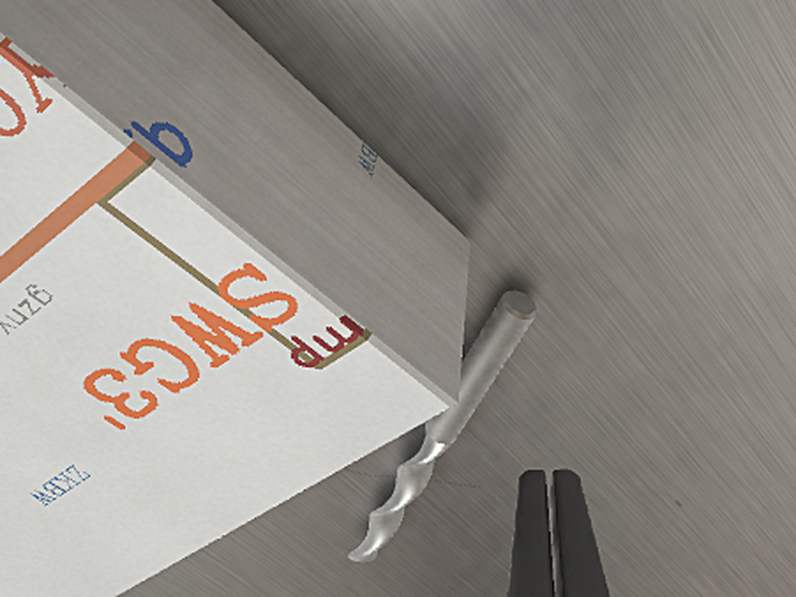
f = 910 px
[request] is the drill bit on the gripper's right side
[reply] no
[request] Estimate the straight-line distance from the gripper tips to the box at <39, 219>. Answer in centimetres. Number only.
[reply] 7
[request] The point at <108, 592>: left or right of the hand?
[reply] left
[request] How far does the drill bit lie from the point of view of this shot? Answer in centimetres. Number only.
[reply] 17
